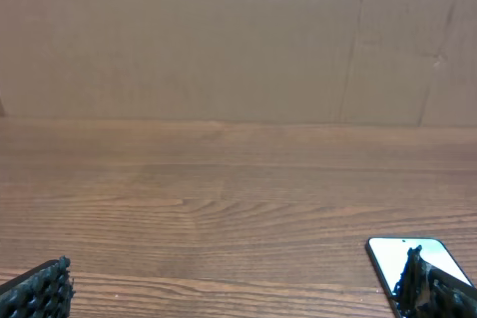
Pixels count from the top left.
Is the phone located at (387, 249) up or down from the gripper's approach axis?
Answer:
down
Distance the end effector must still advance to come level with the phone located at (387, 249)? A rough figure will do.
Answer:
7 inches
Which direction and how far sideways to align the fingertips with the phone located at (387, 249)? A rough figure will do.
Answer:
right: 6 inches
